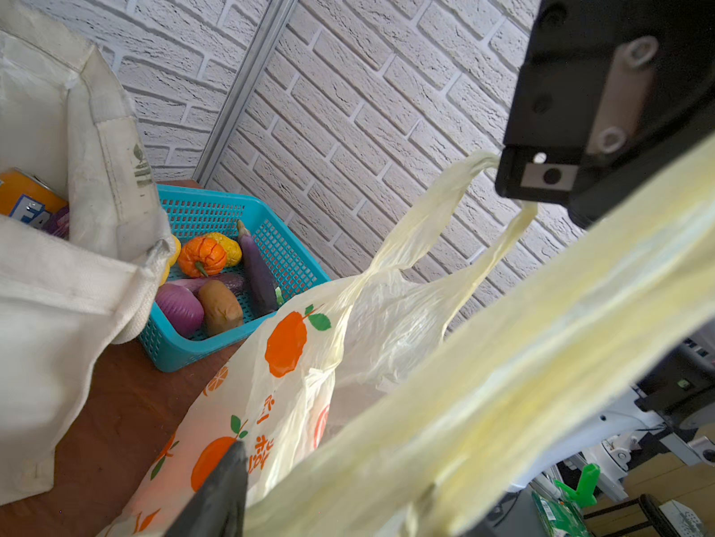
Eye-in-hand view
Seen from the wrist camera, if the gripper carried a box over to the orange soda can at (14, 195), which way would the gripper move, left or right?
left
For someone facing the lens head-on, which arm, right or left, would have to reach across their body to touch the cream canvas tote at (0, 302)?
left
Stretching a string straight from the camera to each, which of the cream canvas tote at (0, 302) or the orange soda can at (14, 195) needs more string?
the orange soda can
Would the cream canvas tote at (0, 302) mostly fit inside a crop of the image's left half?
yes
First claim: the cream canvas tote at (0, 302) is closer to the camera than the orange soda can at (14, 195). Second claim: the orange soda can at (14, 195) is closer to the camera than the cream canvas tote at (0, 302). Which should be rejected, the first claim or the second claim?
the second claim
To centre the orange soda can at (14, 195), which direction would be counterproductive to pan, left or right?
right
